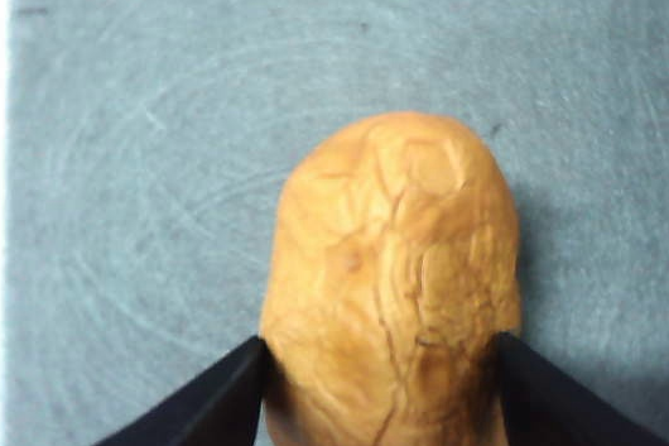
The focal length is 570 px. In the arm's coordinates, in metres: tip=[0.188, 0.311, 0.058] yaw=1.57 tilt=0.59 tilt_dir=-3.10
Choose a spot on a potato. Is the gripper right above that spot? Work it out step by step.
Potato: pixel (391, 288)
Spot straight below the gripper: (383, 355)
Gap right in the picture ≈ 0.002 m
Gap up in the picture ≈ 0.012 m
Picture right, in the arm's axes = (cos(yaw), sin(yaw)) = (cos(1.57), sin(1.57)) = (0.001, 1.000)
Picture up, in the arm's axes = (-sin(yaw), cos(yaw)) = (-1.000, 0.001)
Move = gap right · picture right + gap up · picture up = 0.002 · (0.001, 1.000) + 0.012 · (-1.000, 0.001) = (-0.012, 0.002) m
Goal = tip + move = (0.188, 0.311) + (-0.012, 0.002) = (0.176, 0.313) m
Distance to move = √((-0.012)² + 0.002²) = 0.012 m
Lined up (within 0.02 m)? 0.012 < 0.02, so yes
